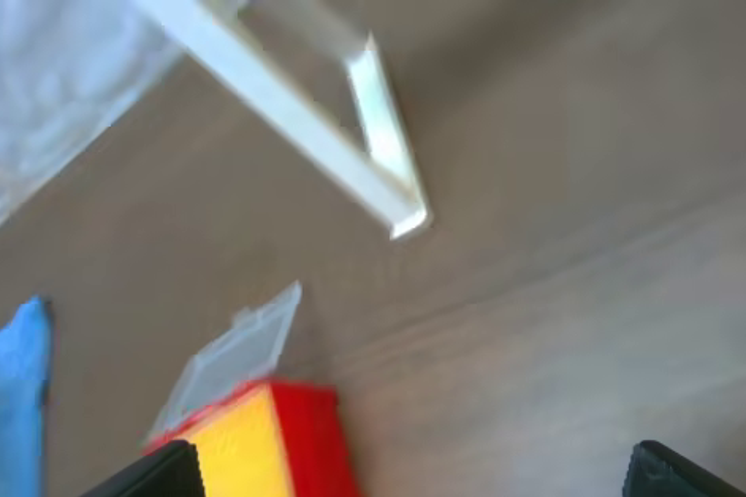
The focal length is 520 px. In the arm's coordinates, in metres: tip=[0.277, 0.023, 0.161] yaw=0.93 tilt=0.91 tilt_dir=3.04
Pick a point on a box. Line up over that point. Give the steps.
Box: pixel (265, 459)
Going straight down, the gripper lands at: (624, 435)
Offset right in the picture ≈ -0.177 m
Offset up in the picture ≈ -0.019 m
Picture right, in the arm's axes = (cos(yaw), sin(yaw)) = (cos(0.93), sin(0.93)) = (0.598, 0.802)
Picture up, in the arm's axes = (-sin(yaw), cos(yaw)) = (-0.802, 0.598)
Move = offset right × picture right + offset up × picture up = -0.177 × (0.598, 0.802) + (-0.019) × (-0.802, 0.598) = (-0.091, -0.153) m
Target = tip + move = (0.277, 0.023) + (-0.091, -0.153) = (0.186, -0.130) m
Length of the move = √((-0.091)² + (-0.153)²) = 0.178 m
Lined up before the move (within 0.02 m)? 0.178 ≥ 0.02, so no
